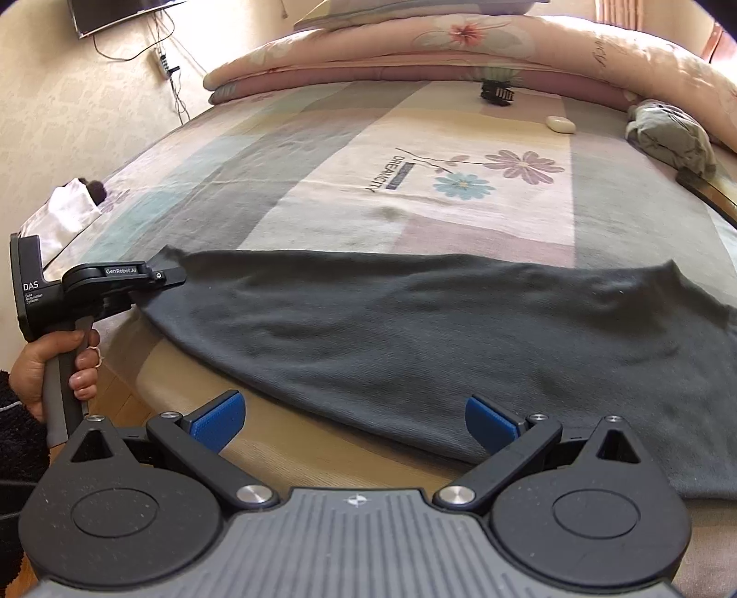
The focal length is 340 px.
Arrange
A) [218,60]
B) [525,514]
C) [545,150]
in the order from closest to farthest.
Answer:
[525,514]
[545,150]
[218,60]

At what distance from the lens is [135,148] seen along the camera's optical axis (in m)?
1.32

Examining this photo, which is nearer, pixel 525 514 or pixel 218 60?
pixel 525 514

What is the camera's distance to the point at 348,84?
31.97 inches

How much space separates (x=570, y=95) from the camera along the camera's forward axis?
0.57 meters

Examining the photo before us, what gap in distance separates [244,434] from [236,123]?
83.5cm

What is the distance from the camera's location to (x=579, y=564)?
34 mm

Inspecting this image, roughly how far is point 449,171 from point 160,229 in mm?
427

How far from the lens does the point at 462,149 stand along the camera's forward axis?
44.3 centimetres

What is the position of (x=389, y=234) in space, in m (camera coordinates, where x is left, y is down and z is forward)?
(-0.033, -0.081, 0.334)

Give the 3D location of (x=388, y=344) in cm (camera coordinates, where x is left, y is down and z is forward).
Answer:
(-2.2, 2.0, 23.8)

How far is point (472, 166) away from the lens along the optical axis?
1.334 ft

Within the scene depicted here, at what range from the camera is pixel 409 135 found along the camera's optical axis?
49.7 centimetres

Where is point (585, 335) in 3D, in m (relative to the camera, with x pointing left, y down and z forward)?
(-0.166, 0.014, 0.209)

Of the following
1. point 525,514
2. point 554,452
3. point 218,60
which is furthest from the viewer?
point 218,60

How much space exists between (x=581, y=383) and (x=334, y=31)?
1.07 metres

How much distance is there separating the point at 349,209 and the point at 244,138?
448 millimetres

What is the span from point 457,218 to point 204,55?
2058 mm

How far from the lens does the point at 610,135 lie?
1.414 ft

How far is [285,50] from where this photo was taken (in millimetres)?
834

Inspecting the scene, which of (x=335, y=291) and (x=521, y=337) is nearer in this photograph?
(x=521, y=337)

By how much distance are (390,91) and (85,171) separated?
1.41m
